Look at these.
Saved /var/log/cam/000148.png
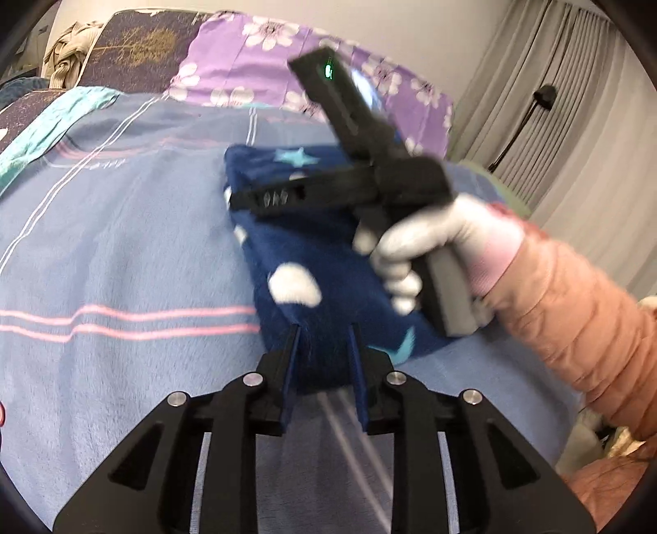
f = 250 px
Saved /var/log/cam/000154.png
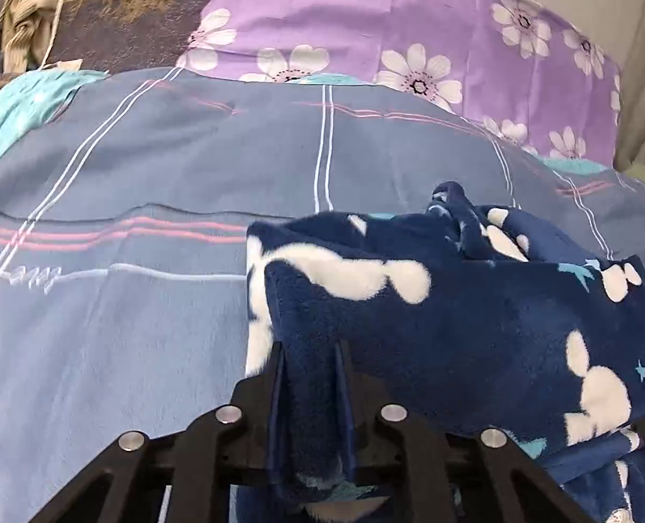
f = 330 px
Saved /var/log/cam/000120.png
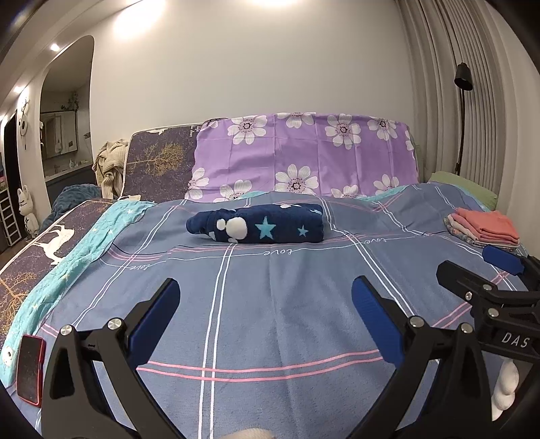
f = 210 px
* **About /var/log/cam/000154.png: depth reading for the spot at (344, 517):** 105 millimeters
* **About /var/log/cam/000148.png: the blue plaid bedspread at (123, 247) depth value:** 159 millimeters
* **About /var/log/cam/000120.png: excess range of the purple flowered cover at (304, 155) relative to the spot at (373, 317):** 1045 millimeters
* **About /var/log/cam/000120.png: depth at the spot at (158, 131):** 1158 millimeters
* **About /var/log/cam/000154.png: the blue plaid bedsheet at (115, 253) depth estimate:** 218 millimeters
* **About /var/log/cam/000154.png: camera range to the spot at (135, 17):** 590 millimeters
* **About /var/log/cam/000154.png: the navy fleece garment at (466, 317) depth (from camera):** 163 millimeters
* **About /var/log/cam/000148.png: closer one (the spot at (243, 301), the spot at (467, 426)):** the spot at (467, 426)
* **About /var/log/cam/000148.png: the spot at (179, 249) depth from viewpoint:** 180 millimeters
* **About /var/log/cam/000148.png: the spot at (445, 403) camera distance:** 66 millimeters
